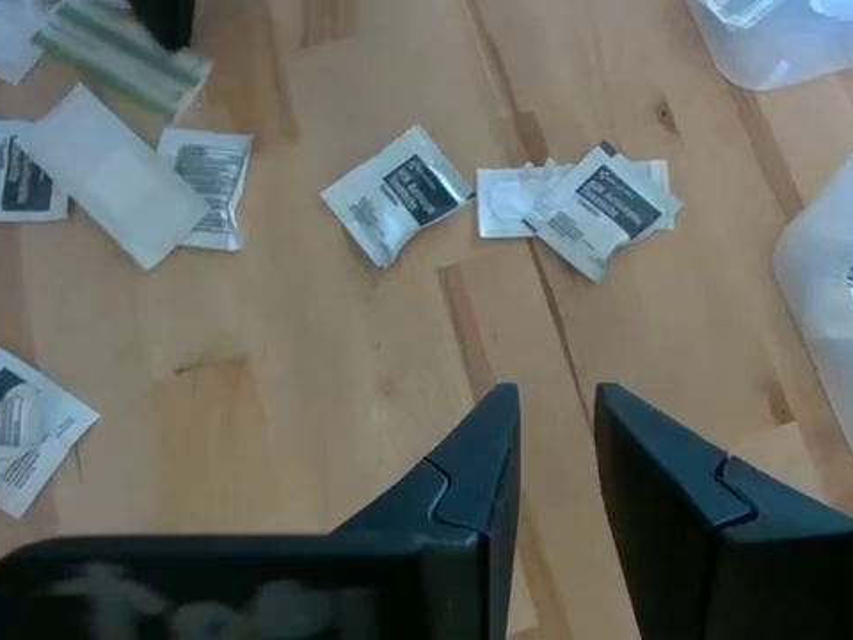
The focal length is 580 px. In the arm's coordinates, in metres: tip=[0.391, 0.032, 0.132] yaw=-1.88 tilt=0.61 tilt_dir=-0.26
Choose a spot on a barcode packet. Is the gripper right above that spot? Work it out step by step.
Barcode packet: pixel (2, 189)
Where the gripper would land: (550, 441)
Offset right in the image ≈ -0.248 m
Offset up in the image ≈ 0.109 m
Image right, in the arm's axes = (cos(yaw), sin(yaw)) = (cos(-1.88), sin(-1.88)) = (-0.304, -0.953)
Image up, in the arm's axes = (-sin(yaw), cos(yaw)) = (0.953, -0.304)
Move = offset right · image right + offset up · image up = -0.248 · (-0.304, -0.953) + 0.109 · (0.953, -0.304) = (0.179, 0.203) m
Goal = tip + move = (0.391, 0.032) + (0.179, 0.203) = (0.570, 0.235) m
Length of the move = √(0.179² + 0.203²) = 0.271 m
Lined up (within 0.02 m)? 0.271 ≥ 0.02, so no
